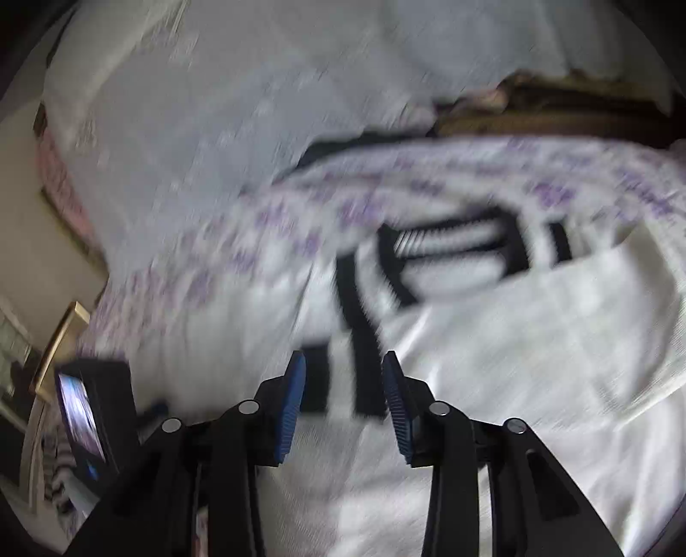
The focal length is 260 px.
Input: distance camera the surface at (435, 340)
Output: 17 centimeters
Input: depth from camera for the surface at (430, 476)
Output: 11 centimeters
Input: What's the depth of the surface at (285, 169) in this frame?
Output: 56 centimeters
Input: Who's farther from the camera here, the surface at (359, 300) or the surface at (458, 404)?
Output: the surface at (359, 300)
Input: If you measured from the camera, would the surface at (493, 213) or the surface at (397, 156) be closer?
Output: the surface at (493, 213)
